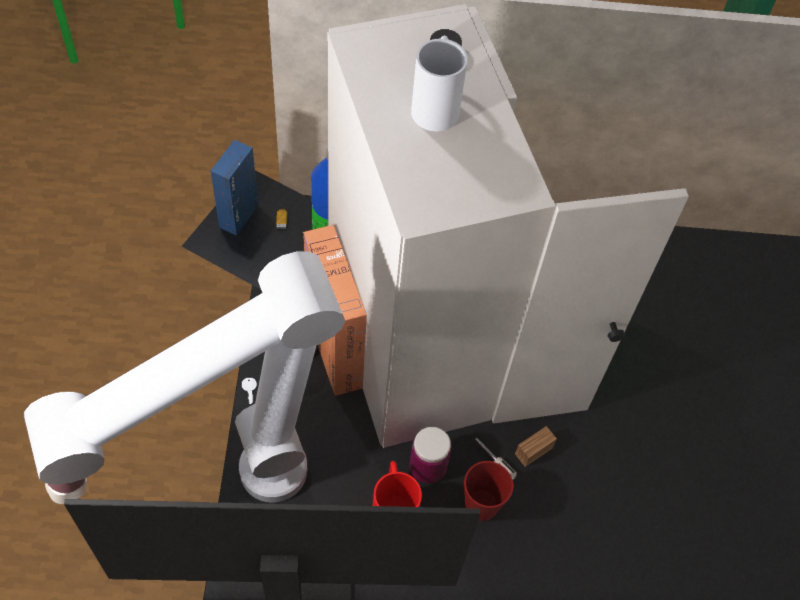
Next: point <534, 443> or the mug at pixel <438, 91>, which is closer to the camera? The mug at pixel <438, 91>
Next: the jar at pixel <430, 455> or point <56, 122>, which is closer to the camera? The jar at pixel <430, 455>
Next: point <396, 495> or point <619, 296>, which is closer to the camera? Point <619, 296>
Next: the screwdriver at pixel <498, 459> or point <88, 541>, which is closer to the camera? Point <88, 541>
